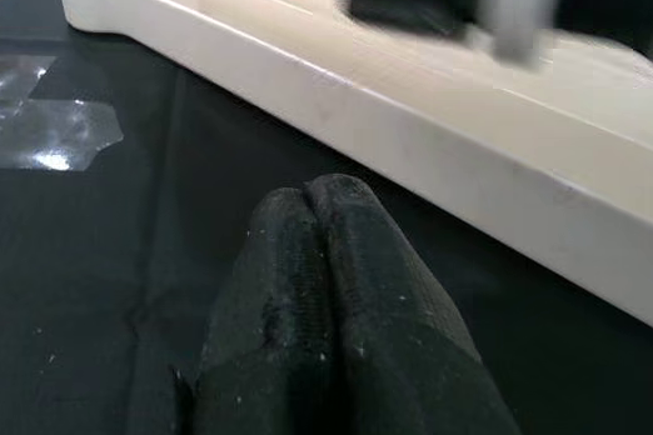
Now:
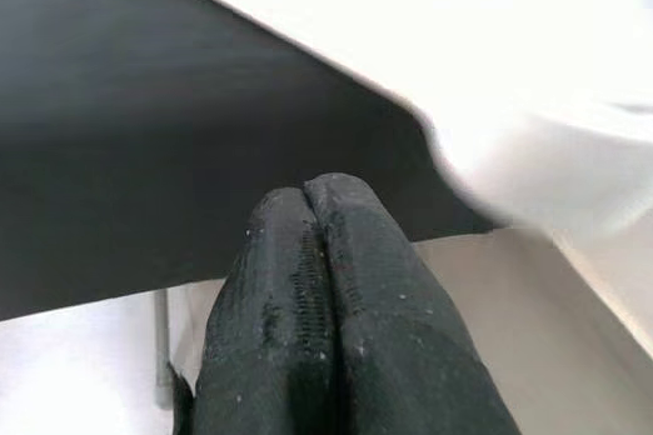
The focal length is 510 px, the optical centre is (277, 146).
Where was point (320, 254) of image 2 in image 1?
on the gripper
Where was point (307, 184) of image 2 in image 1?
on the gripper
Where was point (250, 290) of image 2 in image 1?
on the gripper
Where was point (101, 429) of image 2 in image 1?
out of view
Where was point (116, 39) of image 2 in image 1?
hidden
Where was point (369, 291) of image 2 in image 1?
on the gripper
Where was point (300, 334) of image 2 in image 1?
on the gripper
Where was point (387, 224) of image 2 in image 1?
on the gripper
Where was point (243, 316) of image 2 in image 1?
on the gripper
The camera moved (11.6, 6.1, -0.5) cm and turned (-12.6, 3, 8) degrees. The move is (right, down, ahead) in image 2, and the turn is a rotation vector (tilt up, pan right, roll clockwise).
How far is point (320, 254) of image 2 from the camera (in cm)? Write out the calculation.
Match in image 1: it moves with the camera, so can't triangulate
Estimated depth ≈ 7.2 cm
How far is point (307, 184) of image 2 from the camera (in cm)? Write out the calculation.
Match in image 1: it moves with the camera, so can't triangulate
Estimated depth ≈ 9.3 cm
